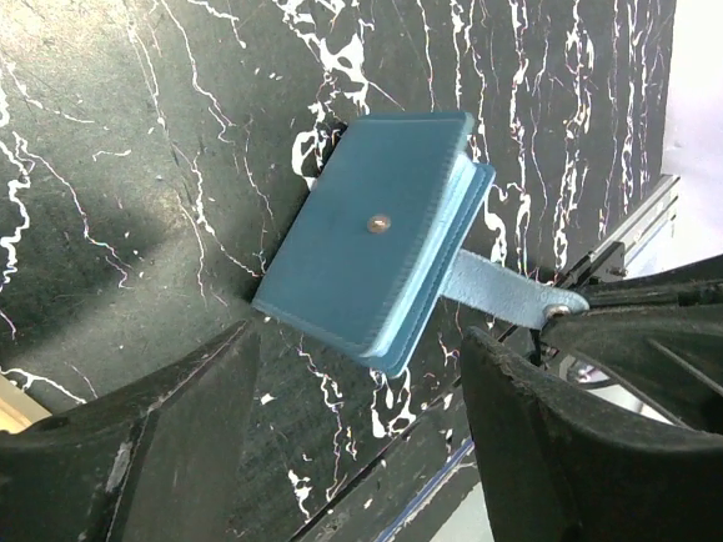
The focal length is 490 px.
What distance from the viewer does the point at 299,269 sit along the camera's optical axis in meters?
0.217

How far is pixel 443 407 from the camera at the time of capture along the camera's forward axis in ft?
1.225

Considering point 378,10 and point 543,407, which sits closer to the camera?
point 543,407

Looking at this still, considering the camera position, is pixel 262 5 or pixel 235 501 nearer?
pixel 262 5

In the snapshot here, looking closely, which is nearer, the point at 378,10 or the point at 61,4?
the point at 61,4

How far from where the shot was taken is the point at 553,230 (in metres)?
0.438

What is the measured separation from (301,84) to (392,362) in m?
0.131

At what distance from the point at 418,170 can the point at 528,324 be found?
75 millimetres

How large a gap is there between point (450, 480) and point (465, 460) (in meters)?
0.021

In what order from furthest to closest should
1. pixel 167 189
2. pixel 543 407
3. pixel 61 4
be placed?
pixel 167 189, pixel 61 4, pixel 543 407

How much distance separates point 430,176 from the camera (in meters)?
0.195

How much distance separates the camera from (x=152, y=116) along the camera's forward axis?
0.181 m

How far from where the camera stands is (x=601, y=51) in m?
0.427

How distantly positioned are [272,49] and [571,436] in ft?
0.641

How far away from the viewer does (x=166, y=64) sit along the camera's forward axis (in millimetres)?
180

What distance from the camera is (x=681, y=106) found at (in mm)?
601

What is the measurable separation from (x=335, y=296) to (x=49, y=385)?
0.109 metres

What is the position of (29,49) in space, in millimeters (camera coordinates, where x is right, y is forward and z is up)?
(-104, 151, 69)

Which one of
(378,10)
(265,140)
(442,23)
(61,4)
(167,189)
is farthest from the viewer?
(442,23)

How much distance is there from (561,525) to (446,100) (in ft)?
0.872

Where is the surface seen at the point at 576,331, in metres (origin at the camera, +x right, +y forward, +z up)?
(0.080, 0.182, -0.023)

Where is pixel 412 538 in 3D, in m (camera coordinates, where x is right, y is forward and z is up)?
(0.040, 0.381, -0.210)

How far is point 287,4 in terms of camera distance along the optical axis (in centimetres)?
20.9
